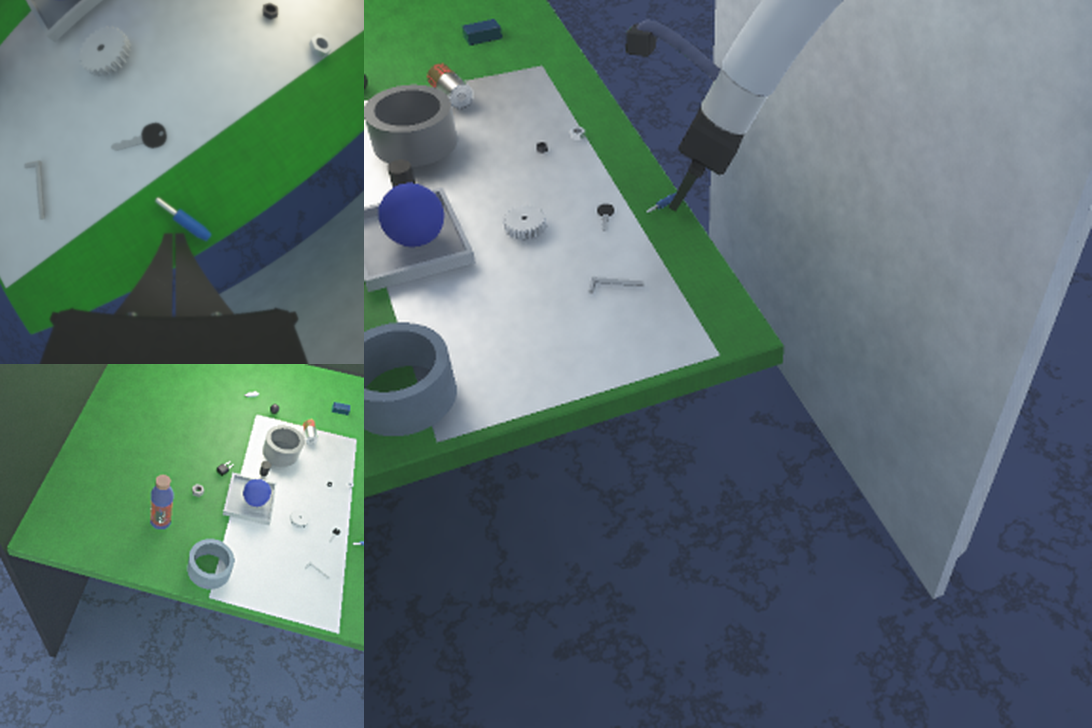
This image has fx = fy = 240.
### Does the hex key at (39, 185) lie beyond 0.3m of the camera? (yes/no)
No

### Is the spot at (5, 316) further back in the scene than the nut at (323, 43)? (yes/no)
Yes

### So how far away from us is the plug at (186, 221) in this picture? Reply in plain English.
0.164m or so.

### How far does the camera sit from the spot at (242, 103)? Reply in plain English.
0.164m.

